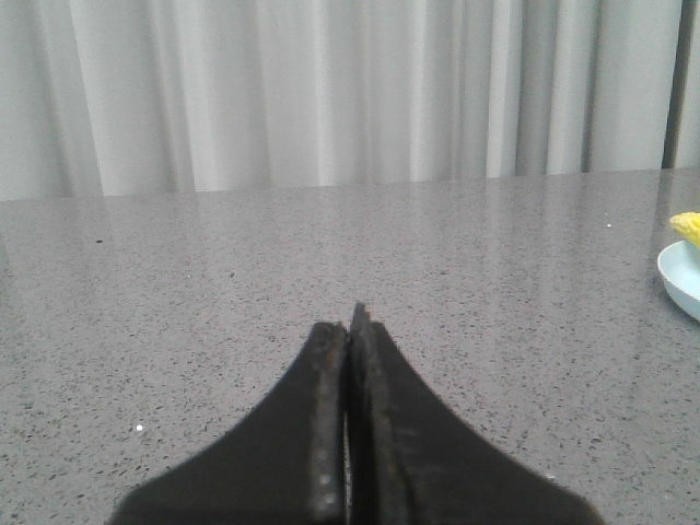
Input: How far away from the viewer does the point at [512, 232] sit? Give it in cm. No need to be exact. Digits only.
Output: 52
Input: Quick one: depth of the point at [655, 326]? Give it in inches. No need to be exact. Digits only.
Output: 13
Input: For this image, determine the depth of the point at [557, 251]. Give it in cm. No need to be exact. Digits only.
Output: 47
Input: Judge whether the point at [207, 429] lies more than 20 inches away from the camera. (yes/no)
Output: no
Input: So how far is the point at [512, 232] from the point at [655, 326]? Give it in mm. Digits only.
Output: 198
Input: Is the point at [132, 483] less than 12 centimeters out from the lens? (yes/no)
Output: no
